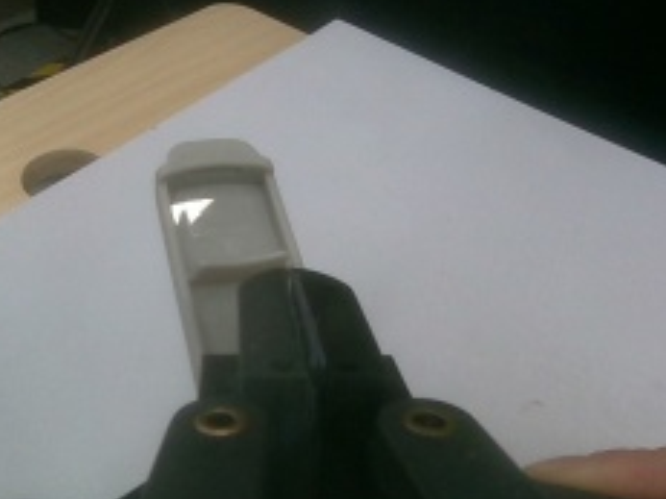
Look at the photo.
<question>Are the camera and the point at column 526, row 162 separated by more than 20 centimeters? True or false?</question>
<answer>True</answer>
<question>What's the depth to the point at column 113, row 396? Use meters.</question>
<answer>0.226 meters</answer>
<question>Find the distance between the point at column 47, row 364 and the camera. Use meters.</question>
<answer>0.228 meters</answer>
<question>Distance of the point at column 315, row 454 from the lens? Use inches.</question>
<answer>3.1 inches</answer>
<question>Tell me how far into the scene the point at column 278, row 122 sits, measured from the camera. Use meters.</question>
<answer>0.375 meters</answer>
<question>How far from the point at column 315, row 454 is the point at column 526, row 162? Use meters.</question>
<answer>0.348 meters</answer>
